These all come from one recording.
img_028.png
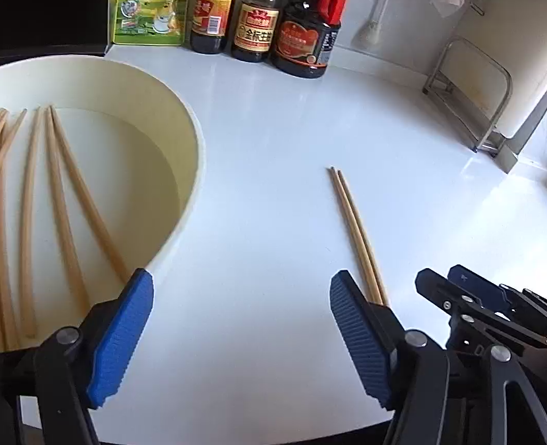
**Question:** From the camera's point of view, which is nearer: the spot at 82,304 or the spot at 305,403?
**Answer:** the spot at 82,304

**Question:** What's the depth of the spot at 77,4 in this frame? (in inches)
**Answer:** 13 in

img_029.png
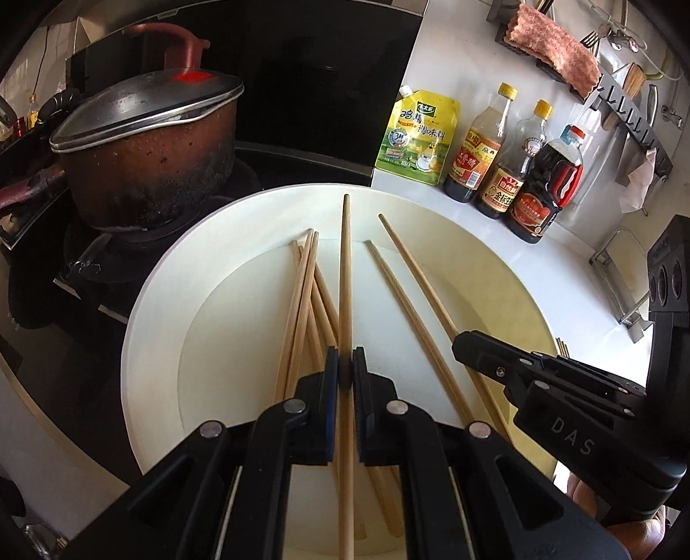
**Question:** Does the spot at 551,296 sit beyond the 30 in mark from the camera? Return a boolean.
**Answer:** false

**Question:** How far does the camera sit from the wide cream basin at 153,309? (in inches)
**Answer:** 5 in

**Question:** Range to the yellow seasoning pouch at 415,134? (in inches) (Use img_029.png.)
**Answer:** 16 in

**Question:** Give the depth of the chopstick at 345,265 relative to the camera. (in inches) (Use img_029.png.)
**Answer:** 7 in

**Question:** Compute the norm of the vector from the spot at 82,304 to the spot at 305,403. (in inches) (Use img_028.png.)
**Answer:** 6 in

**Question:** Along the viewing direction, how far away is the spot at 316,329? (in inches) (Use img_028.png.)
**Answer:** 9 in

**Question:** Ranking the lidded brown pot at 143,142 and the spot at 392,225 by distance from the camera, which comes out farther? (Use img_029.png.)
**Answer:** the spot at 392,225

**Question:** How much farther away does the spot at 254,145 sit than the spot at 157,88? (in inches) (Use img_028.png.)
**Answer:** 4 in

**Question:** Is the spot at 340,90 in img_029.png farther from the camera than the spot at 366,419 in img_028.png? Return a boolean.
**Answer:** true

